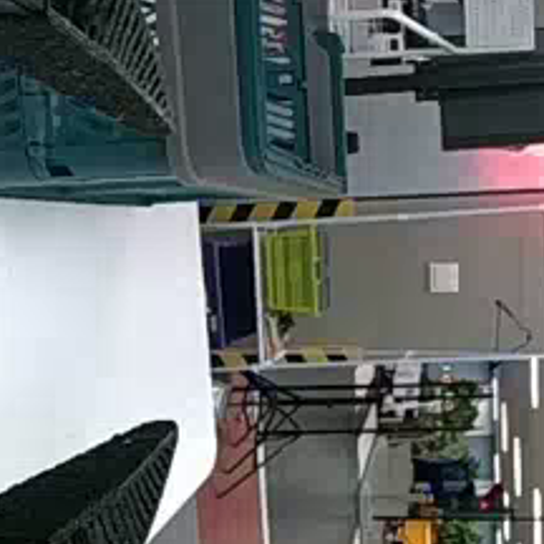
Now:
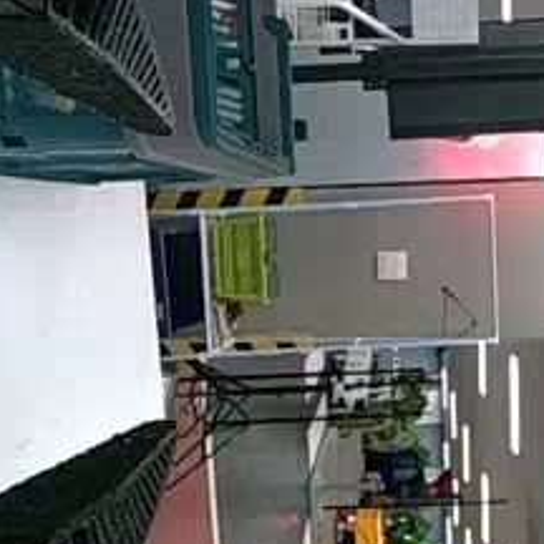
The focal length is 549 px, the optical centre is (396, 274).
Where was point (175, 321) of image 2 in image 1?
[228, 332]
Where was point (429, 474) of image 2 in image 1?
[479, 487]
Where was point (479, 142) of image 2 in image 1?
[534, 151]
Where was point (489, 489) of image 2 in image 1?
[542, 506]
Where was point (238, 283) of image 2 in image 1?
[289, 295]
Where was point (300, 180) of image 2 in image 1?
[352, 192]
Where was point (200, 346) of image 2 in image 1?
[252, 357]
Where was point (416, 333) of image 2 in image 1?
[468, 347]
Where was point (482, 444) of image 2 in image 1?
[534, 458]
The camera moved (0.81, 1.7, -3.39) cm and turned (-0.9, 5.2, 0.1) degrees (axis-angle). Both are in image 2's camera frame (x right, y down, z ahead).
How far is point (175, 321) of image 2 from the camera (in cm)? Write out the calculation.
Match in image 1: (228, 332)
Lens distortion: small
With the camera's turn undone = (228, 332) rotated by (0.9, -5.2, -0.1) degrees = (172, 325)
Parallax in y = 325 − 321 = 4 px, too small to triangulate
Depth ≈ 199.3 cm
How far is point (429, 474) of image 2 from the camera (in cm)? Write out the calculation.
Match in image 1: (479, 487)
Lens distortion: small
With the camera's turn undone = (479, 487) rotated by (0.9, -5.2, -0.1) degrees = (429, 475)
Parallax in y = 475 − 474 = 1 px, too small to triangulate
Depth ≈ 704.3 cm
